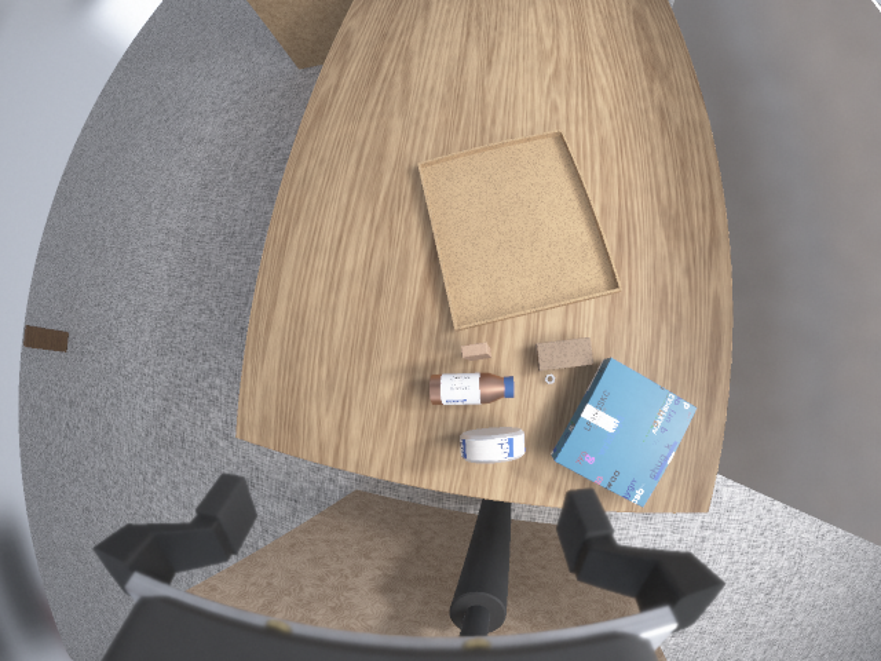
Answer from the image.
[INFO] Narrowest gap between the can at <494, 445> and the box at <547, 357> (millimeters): 82
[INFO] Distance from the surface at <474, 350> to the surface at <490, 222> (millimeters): 222
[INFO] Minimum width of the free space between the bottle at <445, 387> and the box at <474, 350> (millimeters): 18
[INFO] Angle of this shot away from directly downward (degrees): 13
